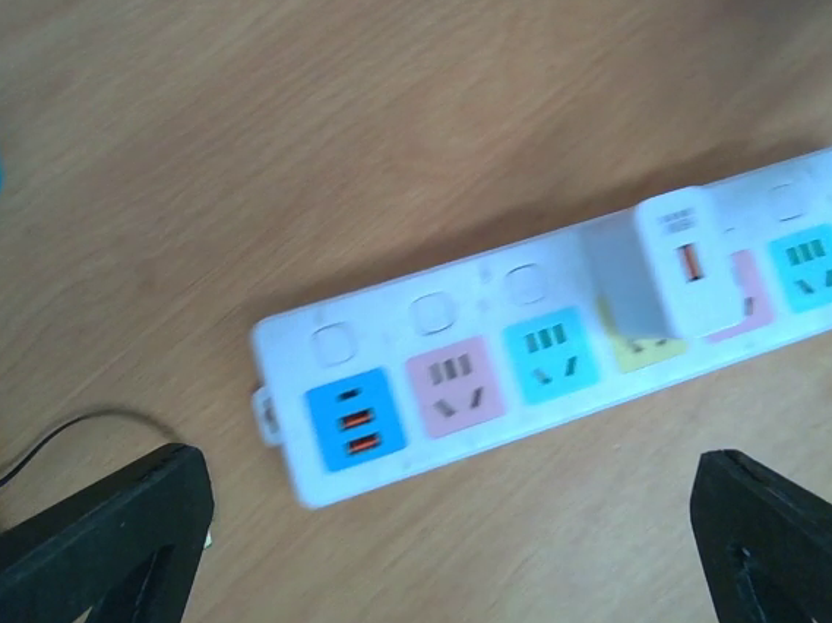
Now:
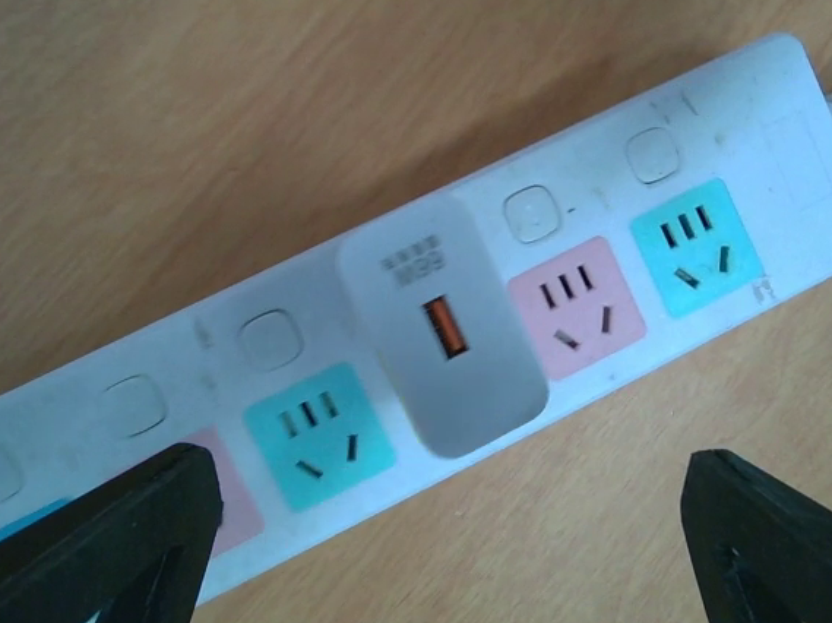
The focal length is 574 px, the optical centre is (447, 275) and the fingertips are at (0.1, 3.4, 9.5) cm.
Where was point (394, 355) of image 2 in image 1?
[659, 273]
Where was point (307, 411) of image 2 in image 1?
[544, 336]
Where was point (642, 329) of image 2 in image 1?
[772, 317]
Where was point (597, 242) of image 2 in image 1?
[745, 253]
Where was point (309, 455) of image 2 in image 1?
[542, 366]
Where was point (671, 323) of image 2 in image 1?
[792, 316]
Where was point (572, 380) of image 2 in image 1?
[721, 344]
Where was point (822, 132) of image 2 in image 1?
out of view
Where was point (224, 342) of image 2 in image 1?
[496, 281]
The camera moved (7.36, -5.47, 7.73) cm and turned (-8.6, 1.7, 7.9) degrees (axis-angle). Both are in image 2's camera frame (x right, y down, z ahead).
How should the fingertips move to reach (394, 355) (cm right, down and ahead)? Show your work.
Same point in image 1: (659, 273)
Lens distortion: small
Without the rotation = (659, 273) rotated by (8.6, -1.7, -7.9) degrees = (635, 159)
Disparity in x = 635 − 394 = 241 px
Pixels from centre = 635 − 447 = 188 px
Depth = (focal length × move right − pixels from centre × move ahead) / disparity = (574 × 7.36 − 188 × 7.73) / 241 = (4224.64 − 1453.24) / 241 = 2771.4 / 241 = 11.5 cm
Right of the camera = (x − centre x) × depth / focal length = (394 − 447) × 11.5 / 574 = -1.1 cm
Down from the camera = (y − centre y) × depth / focal length = (355 − 275) × 11.5 / 574 = 1.6 cm
Offset = (right, down, depth) − fingertips = (-1.1, 1.6, 11.5) − (0.1, 3.4, 9.5) = (-1.2, -1.8, 2.0) cm
Would closing now pinch that exact spot? no
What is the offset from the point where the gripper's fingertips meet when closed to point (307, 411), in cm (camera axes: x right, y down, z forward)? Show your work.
Same point in image 1: (544, 336)
Lens distortion: small
Without the rotation = (544, 336) rotated by (8.6, -1.7, -7.9) degrees = (528, 237)
Disparity in x = 528 − 307 = 221 px
Pixels from centre = 528 − 447 = 81 px
Depth = (focal length × move right − pixels from centre × move ahead) / disparity = (574 × 7.36 − 81 × 7.73) / 221 = (4224.64 − 626.13) / 221 = 3598.51 / 221 = 16.3 cm
Right of the camera = (x − centre x) × depth / focal length = (307 − 447) × 16.3 / 574 = -4.0 cm
Down from the camera = (y − centre y) × depth / focal length = (411 − 275) × 16.3 / 574 = 3.9 cm
Offset = (right, down, depth) − fingertips = (-4.0, 3.9, 16.3) − (0.1, 3.4, 9.5) = (-4.1, 0.5, 6.8) cm
Would closing now pinch that exact spot? no
